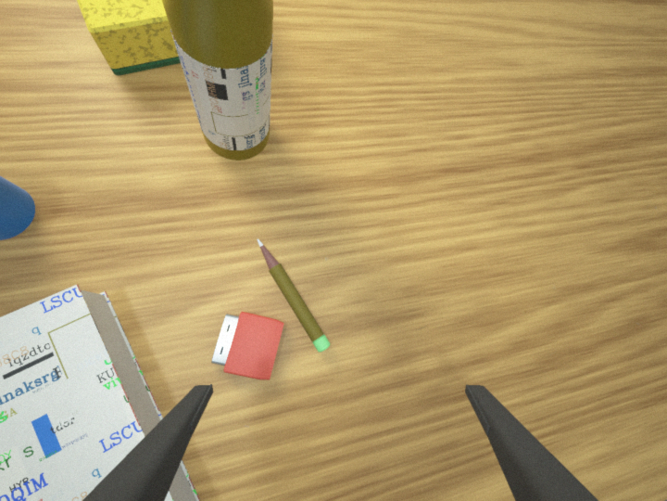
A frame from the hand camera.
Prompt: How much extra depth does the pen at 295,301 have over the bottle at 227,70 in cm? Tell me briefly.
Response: By about 6.3 cm.

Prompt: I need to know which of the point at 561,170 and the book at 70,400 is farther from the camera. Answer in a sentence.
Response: I'd go with the point at 561,170.

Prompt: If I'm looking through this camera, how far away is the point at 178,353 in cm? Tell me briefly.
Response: Approximately 21.7 cm.

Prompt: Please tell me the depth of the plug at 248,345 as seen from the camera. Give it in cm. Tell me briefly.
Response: About 21.7 cm.

